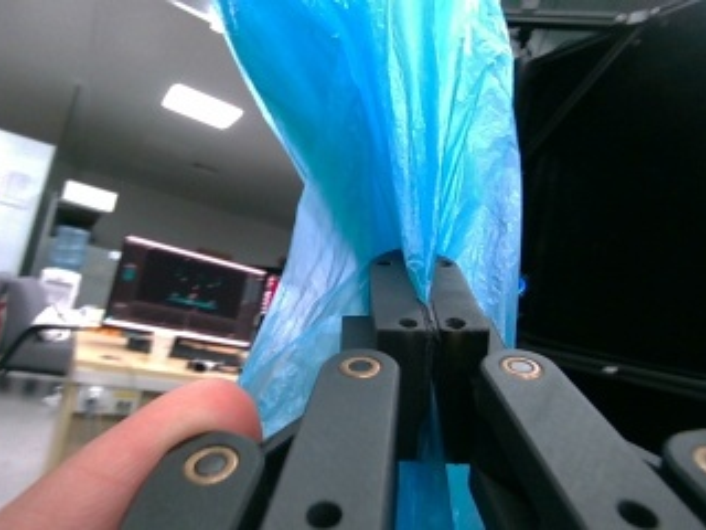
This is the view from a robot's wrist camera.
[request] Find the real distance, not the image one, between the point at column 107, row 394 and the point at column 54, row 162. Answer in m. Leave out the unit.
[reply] 4.0
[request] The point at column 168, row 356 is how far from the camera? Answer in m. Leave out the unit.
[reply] 1.8
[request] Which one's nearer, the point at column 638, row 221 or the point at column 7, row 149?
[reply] point at column 638, row 221
